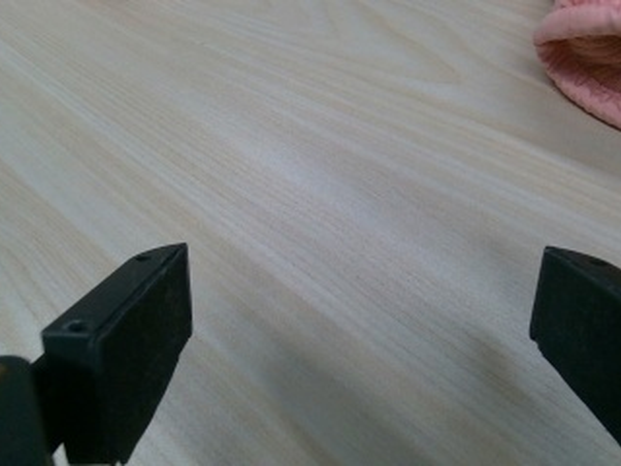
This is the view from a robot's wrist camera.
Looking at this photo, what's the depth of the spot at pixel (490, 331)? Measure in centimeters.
11.7 centimeters
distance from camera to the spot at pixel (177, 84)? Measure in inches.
7.0 inches
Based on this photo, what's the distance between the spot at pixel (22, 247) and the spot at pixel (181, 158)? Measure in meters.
0.063 meters
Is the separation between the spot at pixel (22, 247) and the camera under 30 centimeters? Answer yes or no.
yes
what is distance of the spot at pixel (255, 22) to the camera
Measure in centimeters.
19.2 centimeters
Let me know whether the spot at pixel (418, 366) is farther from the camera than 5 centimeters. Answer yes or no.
yes
